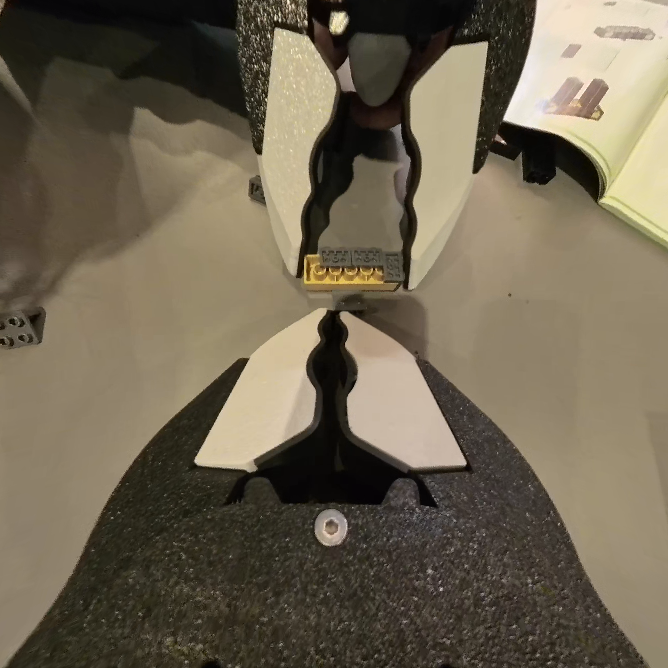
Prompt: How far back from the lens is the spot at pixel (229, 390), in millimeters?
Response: 82 millimetres

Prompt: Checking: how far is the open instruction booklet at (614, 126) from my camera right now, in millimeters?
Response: 174 millimetres

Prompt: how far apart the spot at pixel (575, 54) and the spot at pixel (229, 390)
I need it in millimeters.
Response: 313 millimetres

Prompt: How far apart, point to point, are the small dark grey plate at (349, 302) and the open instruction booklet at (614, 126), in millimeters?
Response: 201 millimetres

